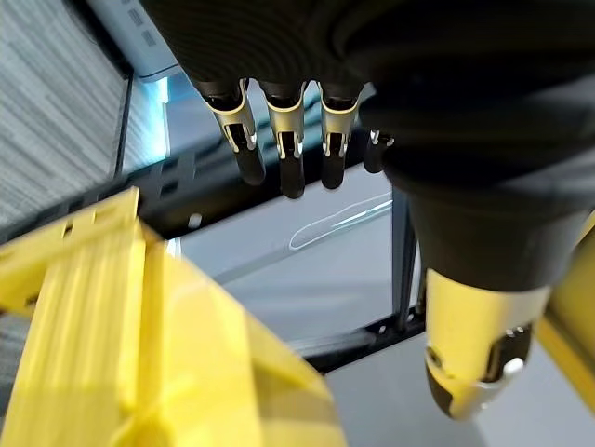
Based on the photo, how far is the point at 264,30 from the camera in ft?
0.209

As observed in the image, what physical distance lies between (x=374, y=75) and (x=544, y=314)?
64.1cm

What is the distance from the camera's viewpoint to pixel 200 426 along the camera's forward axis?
0.141 meters

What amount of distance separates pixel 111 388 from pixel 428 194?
13.0 centimetres

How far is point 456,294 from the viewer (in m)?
0.078

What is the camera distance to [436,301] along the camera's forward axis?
0.281 feet

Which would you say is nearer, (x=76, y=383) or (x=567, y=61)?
(x=567, y=61)

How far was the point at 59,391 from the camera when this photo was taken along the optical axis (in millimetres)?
114

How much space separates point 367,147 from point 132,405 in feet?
0.539

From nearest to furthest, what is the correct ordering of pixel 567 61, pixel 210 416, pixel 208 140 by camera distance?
pixel 567 61 < pixel 210 416 < pixel 208 140

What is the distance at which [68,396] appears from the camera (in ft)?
0.369

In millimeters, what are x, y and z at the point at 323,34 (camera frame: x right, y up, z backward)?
(4, 43, -61)

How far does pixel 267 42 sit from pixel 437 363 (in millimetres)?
109

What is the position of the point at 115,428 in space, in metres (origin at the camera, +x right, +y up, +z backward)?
(-0.066, -0.066, -0.102)

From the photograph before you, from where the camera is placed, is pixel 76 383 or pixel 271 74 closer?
pixel 271 74

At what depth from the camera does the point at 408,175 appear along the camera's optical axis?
0.064m

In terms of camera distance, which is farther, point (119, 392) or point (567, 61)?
point (119, 392)

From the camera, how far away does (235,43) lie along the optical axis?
6.9 centimetres

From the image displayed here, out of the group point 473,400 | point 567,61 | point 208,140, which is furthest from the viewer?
point 208,140

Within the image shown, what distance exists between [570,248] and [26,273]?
238 mm

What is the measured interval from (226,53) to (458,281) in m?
0.082

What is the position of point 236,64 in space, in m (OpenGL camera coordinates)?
(-0.017, 0.045, -0.075)

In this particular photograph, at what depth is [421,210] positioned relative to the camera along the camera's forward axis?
6.7cm
